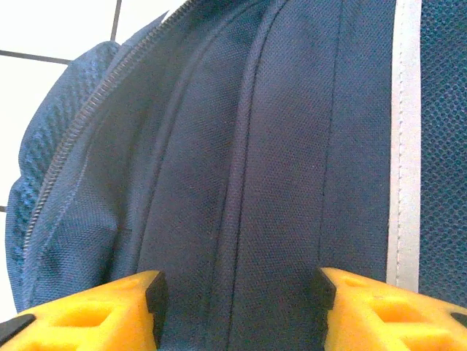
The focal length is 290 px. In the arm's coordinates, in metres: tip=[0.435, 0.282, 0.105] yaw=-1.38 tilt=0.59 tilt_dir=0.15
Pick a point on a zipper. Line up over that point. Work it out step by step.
Zipper: at (66, 153)
Where the gripper would land: (239, 285)
Offset right in the image ≈ -0.061 m
Offset up in the image ≈ 0.045 m
Image right, in the arm's axes = (cos(yaw), sin(yaw)) = (cos(-1.38), sin(-1.38)) = (0.190, -0.982)
Image up, in the arm's axes = (-sin(yaw), cos(yaw)) = (0.982, 0.190)
Move = offset right * image right + offset up * image up = -0.061 * (0.190, -0.982) + 0.045 * (0.982, 0.190) = (0.033, 0.068) m
Goal = tip + move = (0.435, 0.282) + (0.033, 0.068) = (0.468, 0.350) m
Distance to move = sqrt(0.033^2 + 0.068^2) = 0.076 m
Lined up before the move (within 0.02 m)? 0.076 >= 0.02, so no
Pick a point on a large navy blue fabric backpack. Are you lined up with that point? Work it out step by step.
Large navy blue fabric backpack: at (240, 146)
Where the gripper would land: (239, 285)
Offset right in the image ≈ 0.002 m
Offset up in the image ≈ 0.046 m
Image right, in the arm's axes = (cos(yaw), sin(yaw)) = (cos(-1.38), sin(-1.38)) = (0.190, -0.982)
Image up, in the arm's axes = (-sin(yaw), cos(yaw)) = (0.982, 0.190)
Move = offset right * image right + offset up * image up = 0.002 * (0.190, -0.982) + 0.046 * (0.982, 0.190) = (0.046, 0.007) m
Goal = tip + move = (0.435, 0.282) + (0.046, 0.007) = (0.481, 0.289) m
Distance to move = sqrt(0.046^2 + 0.007^2) = 0.047 m
Lined up (within 0.02 m)? 0.047 >= 0.02, so no
